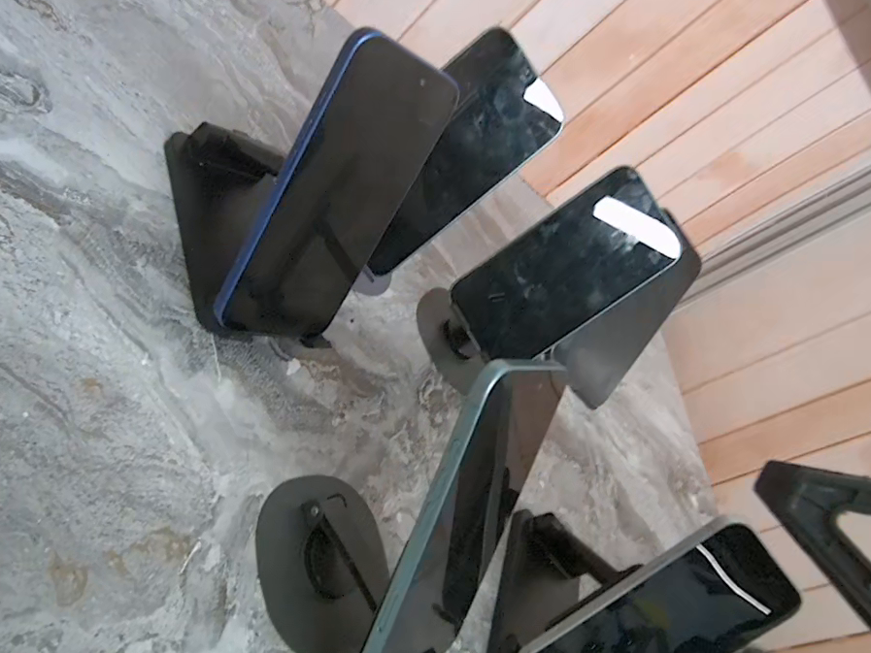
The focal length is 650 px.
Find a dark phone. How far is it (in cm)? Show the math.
Position in the image: (376, 119)
Endpoints: (265, 333), (411, 54)
Size in pixels = √((411 - 265)² + (333 - 54)²) = 315 px
Actual size ≈ 14.4 cm
Depth = focal length × actual size / size in pixels = 650 × 14.4 / 315 = 29.7 cm
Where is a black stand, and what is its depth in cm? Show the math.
Position in the image: (318, 532)
Endpoints: (260, 583), (384, 552)
Size in pixels = √((384 - 260)² + (583 - 552)²) = 128 px
Actual size ≈ 6.4 cm
Depth = focal length × actual size / size in pixels = 650 × 6.4 / 128 = 32.5 cm
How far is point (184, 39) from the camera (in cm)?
42.4
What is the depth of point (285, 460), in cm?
33.6
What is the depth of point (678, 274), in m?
0.524
